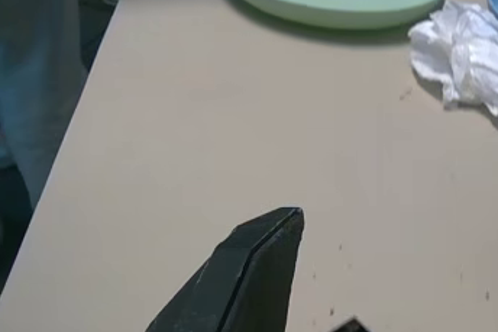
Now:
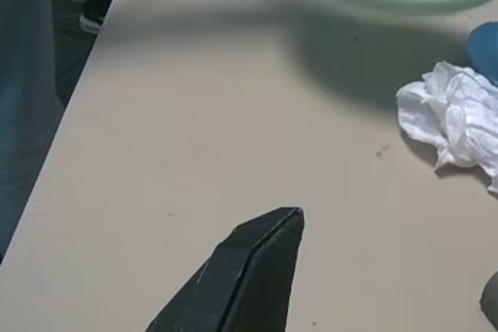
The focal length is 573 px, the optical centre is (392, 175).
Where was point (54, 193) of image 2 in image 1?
[88, 127]
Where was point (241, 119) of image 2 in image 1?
[265, 63]
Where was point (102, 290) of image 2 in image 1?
[136, 213]
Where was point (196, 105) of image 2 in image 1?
[221, 49]
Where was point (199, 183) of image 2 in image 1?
[226, 120]
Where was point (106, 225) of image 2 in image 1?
[138, 156]
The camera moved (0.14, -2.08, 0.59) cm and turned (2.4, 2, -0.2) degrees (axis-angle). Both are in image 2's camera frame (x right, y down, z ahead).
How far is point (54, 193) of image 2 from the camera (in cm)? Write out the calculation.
Match in image 1: (88, 127)
Lens distortion: small
With the camera's turn undone = (88, 127) rotated by (-2.4, -2, 0.2) degrees = (63, 149)
Disparity in y = 149 - 193 = -44 px
Pixels from centre = 149 - 175 = -26 px
Depth = (focal length · move down - pixels from centre · move ahead) / disparity = (573 · (-2.08) - (-26) · 0.59) / (-44) = (-1191.84 - (-15.34)) / (-44) = -1176.5 / (-44) = 26.7 cm
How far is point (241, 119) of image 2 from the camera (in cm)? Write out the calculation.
Match in image 1: (265, 63)
Lens distortion: small
With the camera's turn undone = (265, 63) rotated by (-2.4, -2, 0.2) degrees = (245, 86)
Disparity in y = 86 - 119 = -33 px
Pixels from centre = 86 - 175 = -89 px
Depth = (focal length · move down - pixels from centre · move ahead) / disparity = (573 · (-2.08) - (-89) · 0.59) / (-33) = (-1191.84 - (-52.51)) / (-33) = -1139.33 / (-33) = 34.5 cm
